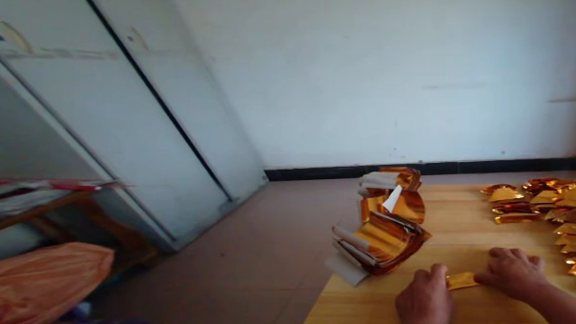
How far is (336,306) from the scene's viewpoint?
0.464 m

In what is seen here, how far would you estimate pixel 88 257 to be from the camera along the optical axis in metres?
1.382

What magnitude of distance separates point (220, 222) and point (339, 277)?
158.1cm

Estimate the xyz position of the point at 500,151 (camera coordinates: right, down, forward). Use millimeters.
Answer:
(1221, -107, 1551)

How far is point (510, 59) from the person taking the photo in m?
1.297

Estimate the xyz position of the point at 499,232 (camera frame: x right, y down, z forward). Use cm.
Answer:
(37.6, 17.9, 46.9)

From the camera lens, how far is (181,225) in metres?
1.815

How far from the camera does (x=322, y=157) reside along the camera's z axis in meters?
2.112

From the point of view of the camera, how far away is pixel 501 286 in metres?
0.320

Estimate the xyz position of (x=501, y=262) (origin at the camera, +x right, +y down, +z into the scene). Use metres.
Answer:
(0.288, 0.199, 0.353)

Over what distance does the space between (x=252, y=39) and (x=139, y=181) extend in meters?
1.046

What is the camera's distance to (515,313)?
31.6 centimetres

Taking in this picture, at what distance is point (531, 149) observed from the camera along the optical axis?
143.4cm

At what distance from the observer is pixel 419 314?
33.9 centimetres
